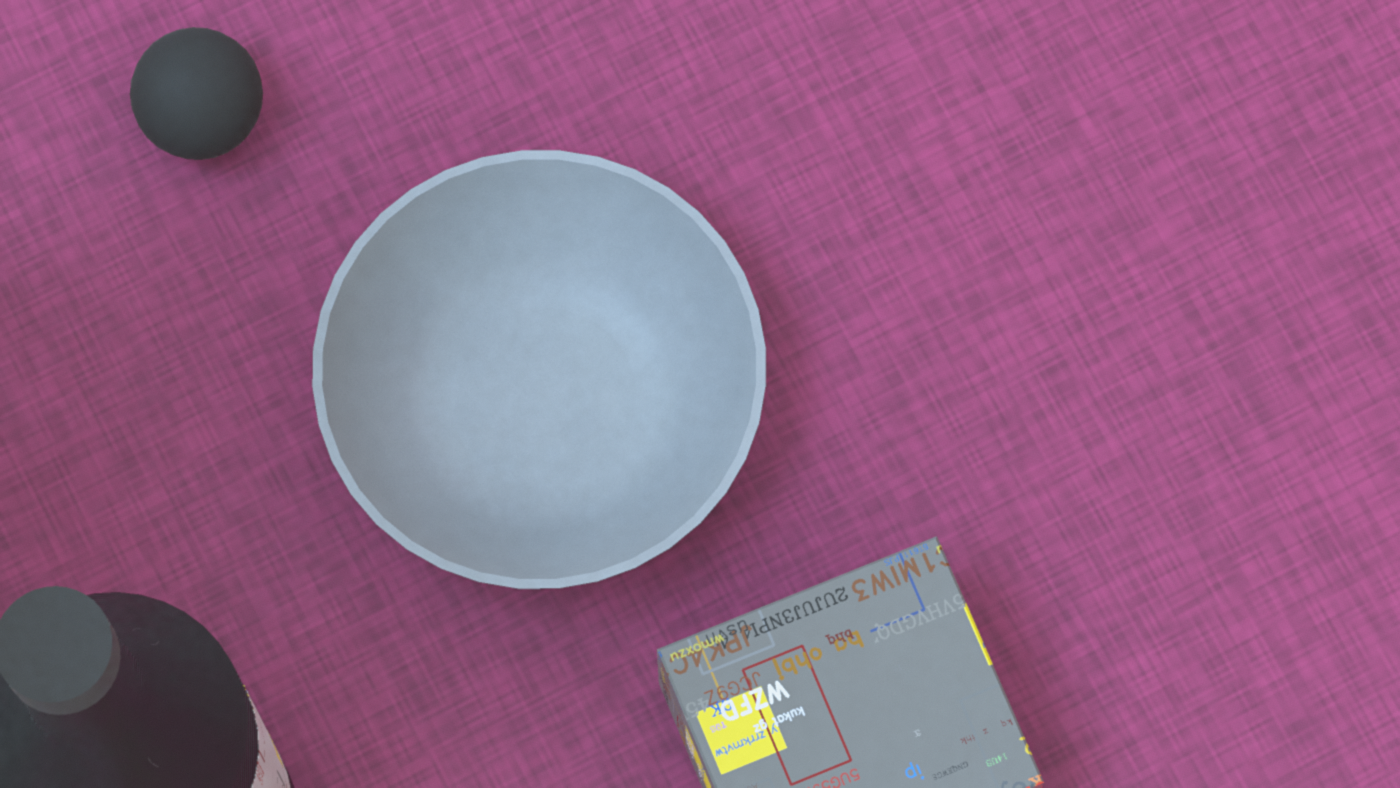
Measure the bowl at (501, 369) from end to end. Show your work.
Real span ≈ 14.2 cm
Endpoints: (313, 369), (764, 369)
Span in the image = 764 - 313 = 451 px
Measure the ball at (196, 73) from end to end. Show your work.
Real span ≈ 4.2 cm
Endpoints: (196, 27), (196, 159)
Span in the image = 159 - 27 = 132 px
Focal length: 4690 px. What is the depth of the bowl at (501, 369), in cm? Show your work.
Distance = focal length · real span / span in the image = 4690 · 14.2 / 451 = 147.7 cm
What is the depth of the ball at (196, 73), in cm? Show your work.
Distance = focal length · real span / span in the image = 4690 · 4.2 / 132 = 149.2 cm
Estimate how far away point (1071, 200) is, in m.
1.529
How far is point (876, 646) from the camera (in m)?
1.434
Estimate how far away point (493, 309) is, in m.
1.515
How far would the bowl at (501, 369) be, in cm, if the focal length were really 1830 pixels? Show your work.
Distance = focal length · real span / span in the image = 1830 · 14.2 / 451 = 57.6 cm
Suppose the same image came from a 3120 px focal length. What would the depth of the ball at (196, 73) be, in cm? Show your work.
Distance = focal length · real span / span in the image = 3120 · 4.2 / 132 = 99.3 cm
